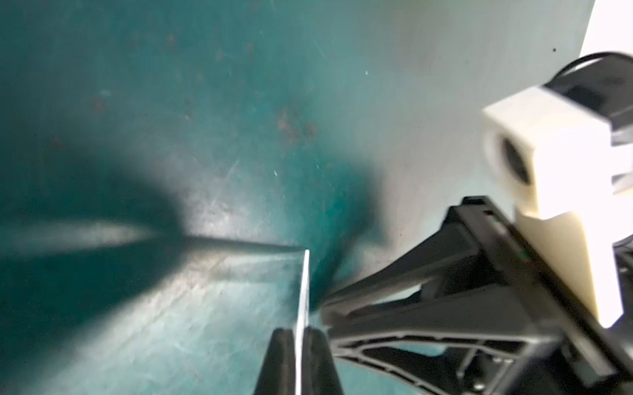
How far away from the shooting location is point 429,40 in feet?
0.57

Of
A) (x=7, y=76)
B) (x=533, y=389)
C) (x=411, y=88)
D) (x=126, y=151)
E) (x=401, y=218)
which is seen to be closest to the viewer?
(x=7, y=76)

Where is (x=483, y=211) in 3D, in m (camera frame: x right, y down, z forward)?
(0.091, 0.006, 0.183)

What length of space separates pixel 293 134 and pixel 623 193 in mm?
108

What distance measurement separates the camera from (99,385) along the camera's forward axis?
0.09 metres

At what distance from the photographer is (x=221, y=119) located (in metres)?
0.10

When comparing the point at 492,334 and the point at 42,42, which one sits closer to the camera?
the point at 42,42

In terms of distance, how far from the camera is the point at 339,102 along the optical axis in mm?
134

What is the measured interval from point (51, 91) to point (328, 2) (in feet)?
0.30

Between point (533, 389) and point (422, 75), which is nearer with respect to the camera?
point (533, 389)

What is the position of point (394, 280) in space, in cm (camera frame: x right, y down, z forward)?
(3.7, 3.7, 16.2)

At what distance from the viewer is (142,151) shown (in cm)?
8.3

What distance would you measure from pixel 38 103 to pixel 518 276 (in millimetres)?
177

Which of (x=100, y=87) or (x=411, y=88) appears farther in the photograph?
(x=411, y=88)

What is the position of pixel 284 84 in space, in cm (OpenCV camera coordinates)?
(-1.2, -3.8, 11.1)

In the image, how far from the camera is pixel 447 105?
213 millimetres

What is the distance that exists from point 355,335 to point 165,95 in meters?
0.12

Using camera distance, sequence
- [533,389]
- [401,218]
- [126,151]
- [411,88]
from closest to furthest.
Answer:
[126,151] < [533,389] < [411,88] < [401,218]

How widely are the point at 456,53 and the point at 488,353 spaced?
0.517 feet

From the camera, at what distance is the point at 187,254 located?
102 mm

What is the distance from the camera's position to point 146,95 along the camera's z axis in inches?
3.12

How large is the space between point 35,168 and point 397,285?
0.474 feet

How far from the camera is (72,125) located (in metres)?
0.07
